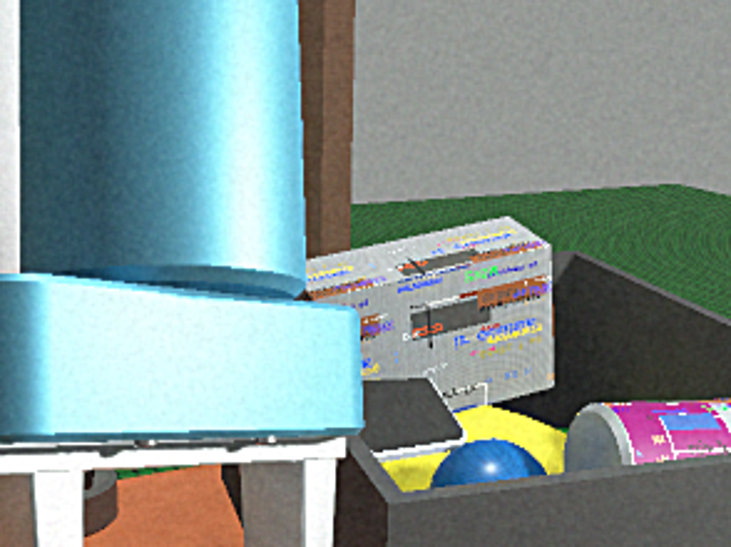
Quick one: the spot at (53, 252) or the box at (448, 309), which is farther out from the camera?
(A) the box at (448, 309)
(B) the spot at (53, 252)
A

Is the spot at (588, 312) or is the spot at (292, 249) the farther one from the camera?
(A) the spot at (588, 312)
(B) the spot at (292, 249)
A

Could you estimate how far the spot at (530, 426) is from the camera?
(A) 38.1cm
(B) 76.2cm
B

For this image, determine the depth of the spot at (361, 525).
(A) 16.0cm
(B) 26.6cm
(C) 44.3cm
(D) 73.9cm
C

quick check: the spot at (513, 249) or the spot at (351, 11) closer to cam?
(A) the spot at (513, 249)
(B) the spot at (351, 11)
A

What's the spatial distance between the spot at (361, 525) and the box at (448, 309)?
(A) 23.2cm
(B) 5.0cm
(C) 13.9cm
(D) 8.3cm
A

What is the direct line distance between the spot at (530, 426) and the spot at (351, 11)?
(A) 215.8cm
(B) 54.4cm
(C) 108.3cm
A

